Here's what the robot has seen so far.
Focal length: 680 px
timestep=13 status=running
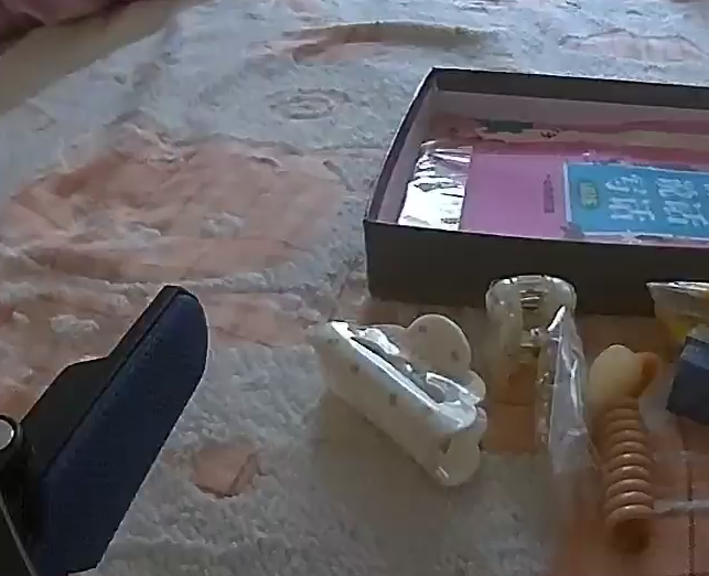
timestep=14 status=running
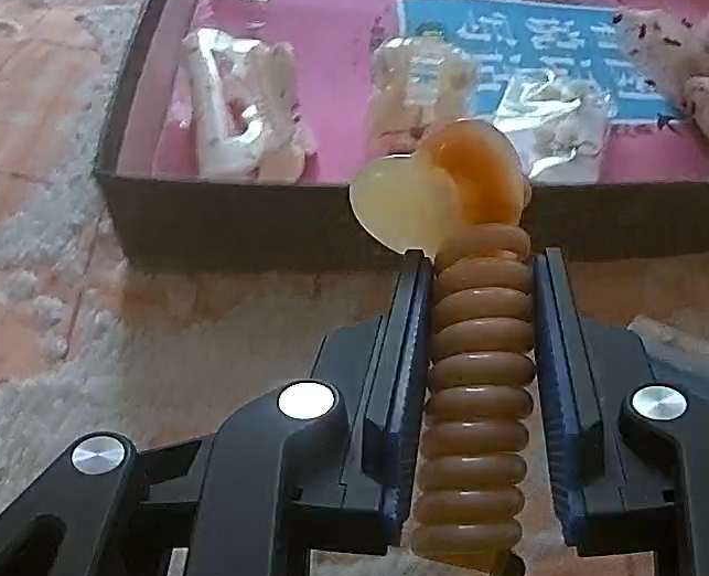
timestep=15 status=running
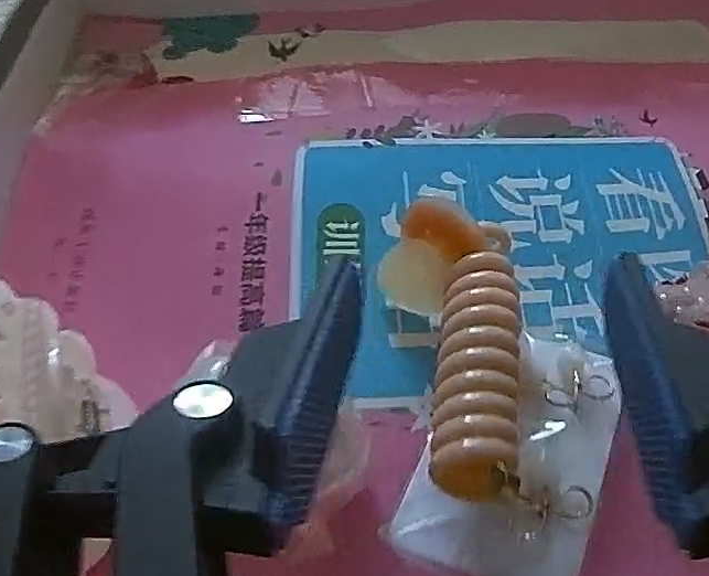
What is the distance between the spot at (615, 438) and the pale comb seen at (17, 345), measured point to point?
14.1cm
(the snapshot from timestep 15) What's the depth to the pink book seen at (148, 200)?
19.7cm
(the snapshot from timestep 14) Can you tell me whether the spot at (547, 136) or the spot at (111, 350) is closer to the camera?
the spot at (111, 350)
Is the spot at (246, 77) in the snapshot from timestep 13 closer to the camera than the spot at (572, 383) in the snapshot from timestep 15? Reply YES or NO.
NO
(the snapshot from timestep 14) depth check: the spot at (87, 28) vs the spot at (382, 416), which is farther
the spot at (87, 28)
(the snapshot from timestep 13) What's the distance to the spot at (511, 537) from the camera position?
20.8cm
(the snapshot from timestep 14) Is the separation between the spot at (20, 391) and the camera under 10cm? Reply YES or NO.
NO
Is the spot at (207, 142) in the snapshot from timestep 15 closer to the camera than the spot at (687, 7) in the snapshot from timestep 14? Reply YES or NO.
YES
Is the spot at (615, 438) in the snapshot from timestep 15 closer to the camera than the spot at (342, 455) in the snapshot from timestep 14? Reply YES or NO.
NO
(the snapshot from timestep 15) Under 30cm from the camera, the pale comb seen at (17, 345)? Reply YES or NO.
YES
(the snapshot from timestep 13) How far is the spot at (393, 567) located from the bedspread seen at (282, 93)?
42.7cm
